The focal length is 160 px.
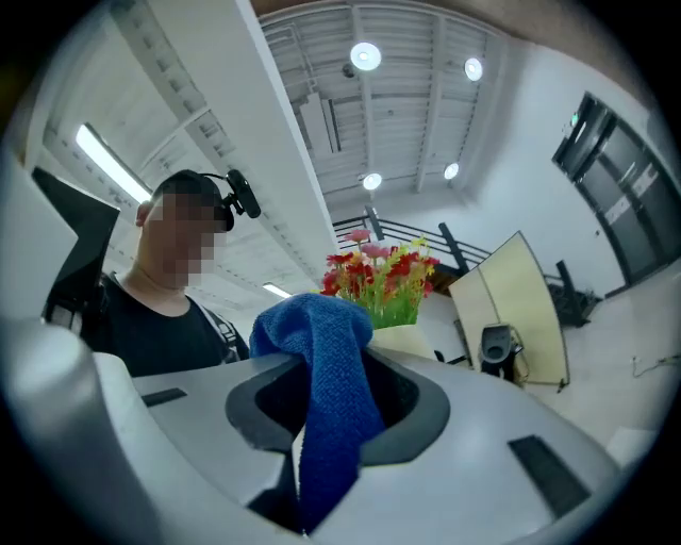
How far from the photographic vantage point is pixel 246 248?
2.519 meters

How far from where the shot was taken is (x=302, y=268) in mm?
3152

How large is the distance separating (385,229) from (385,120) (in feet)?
10.105

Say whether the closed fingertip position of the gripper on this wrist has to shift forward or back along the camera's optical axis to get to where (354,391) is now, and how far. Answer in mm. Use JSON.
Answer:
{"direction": "back", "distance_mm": 34}

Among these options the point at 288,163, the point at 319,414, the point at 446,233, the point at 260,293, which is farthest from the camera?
the point at 260,293

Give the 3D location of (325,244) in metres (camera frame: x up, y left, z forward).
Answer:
(0.323, 0.202, 2.138)

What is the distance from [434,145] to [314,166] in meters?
3.946

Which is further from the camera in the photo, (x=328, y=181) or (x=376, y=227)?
(x=328, y=181)

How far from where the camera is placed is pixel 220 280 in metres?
3.301

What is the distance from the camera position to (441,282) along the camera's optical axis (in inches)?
139.90

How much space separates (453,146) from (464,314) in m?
5.419

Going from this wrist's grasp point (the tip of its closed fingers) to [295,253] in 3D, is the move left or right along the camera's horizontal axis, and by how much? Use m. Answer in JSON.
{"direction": "left", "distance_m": 0.800}

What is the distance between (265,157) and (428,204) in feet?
18.760

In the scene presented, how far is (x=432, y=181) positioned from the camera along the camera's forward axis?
5266mm

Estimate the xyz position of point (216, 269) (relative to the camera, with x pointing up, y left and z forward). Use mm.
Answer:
(-32, 2464, 2748)

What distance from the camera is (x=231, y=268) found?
297.8 cm

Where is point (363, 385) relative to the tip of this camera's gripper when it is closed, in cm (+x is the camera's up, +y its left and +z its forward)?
(-1.0, -1.9, -3.2)

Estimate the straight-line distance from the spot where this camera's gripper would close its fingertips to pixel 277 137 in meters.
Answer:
1.316

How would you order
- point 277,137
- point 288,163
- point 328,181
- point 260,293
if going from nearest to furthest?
point 277,137
point 288,163
point 260,293
point 328,181

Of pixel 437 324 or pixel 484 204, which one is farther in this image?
pixel 484 204

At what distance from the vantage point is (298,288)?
441.1cm

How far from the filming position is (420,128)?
139.00 inches

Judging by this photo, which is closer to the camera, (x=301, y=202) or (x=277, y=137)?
(x=277, y=137)

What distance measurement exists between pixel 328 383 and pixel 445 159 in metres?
6.923

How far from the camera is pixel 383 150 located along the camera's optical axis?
417.1 cm

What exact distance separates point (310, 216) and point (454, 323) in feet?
14.135

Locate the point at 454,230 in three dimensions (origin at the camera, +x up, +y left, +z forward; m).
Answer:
(1.235, -3.749, 4.532)
